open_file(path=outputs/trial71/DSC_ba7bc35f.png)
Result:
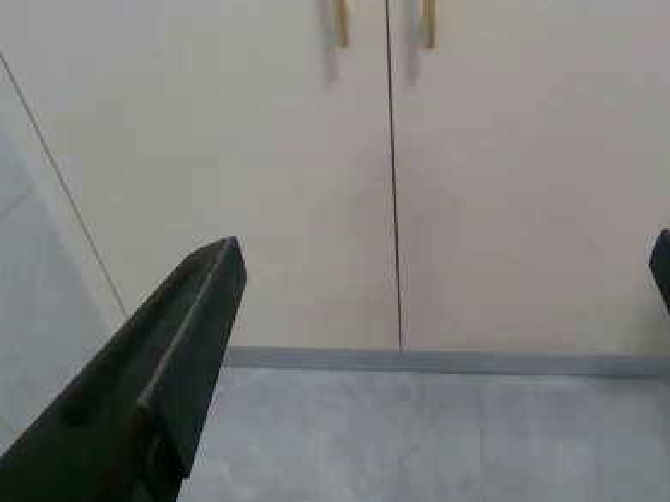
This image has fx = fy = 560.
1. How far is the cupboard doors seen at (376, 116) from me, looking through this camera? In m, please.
0.605 m.
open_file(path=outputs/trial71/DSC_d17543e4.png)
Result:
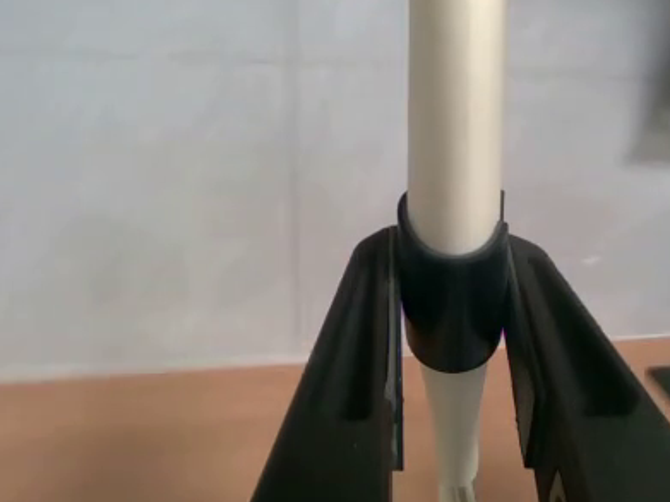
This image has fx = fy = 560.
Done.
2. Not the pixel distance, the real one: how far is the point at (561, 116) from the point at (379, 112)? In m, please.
0.224 m.
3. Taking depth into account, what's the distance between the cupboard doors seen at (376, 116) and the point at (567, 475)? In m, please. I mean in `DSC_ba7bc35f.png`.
0.595 m.
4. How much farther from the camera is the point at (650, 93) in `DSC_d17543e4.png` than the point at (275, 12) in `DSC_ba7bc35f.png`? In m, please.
0.094 m.
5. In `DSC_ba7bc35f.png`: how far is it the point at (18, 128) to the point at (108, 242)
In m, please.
0.171 m.
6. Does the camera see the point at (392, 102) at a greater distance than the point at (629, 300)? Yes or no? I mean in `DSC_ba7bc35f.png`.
No.
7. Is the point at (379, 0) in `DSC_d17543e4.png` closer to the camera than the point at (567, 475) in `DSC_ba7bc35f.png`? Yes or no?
Yes.
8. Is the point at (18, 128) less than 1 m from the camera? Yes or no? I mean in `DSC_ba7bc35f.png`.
Yes.
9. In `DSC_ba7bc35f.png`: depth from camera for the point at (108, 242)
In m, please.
0.774 m.
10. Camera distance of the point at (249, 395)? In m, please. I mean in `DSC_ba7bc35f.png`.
0.964 m.
